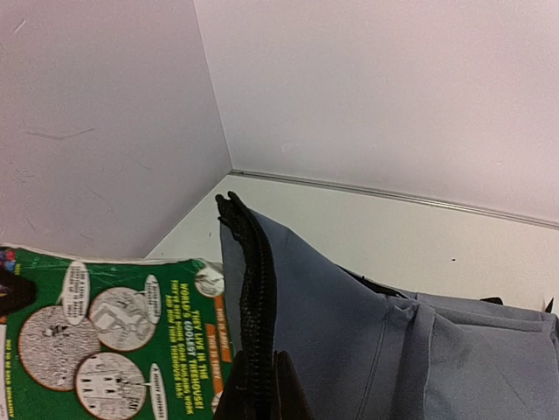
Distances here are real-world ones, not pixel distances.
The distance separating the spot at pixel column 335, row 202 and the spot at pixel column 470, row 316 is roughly 0.34 meters.
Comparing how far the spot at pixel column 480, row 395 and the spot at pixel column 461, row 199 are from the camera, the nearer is the spot at pixel column 480, row 395.
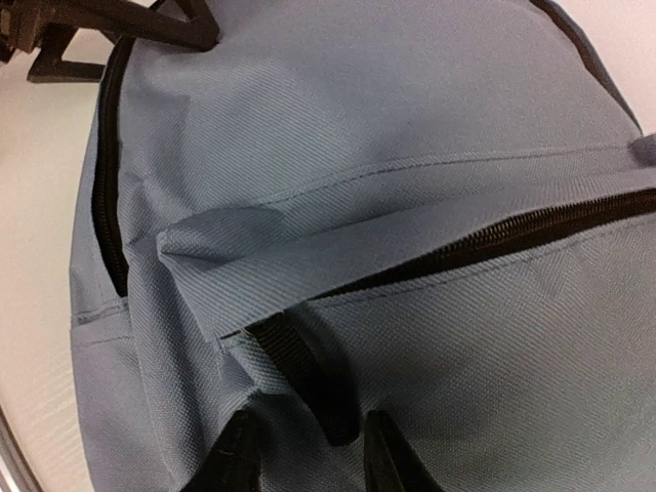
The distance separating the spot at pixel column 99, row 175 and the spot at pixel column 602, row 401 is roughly 0.22 meters.
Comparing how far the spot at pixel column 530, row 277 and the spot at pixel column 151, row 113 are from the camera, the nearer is the spot at pixel column 530, row 277.
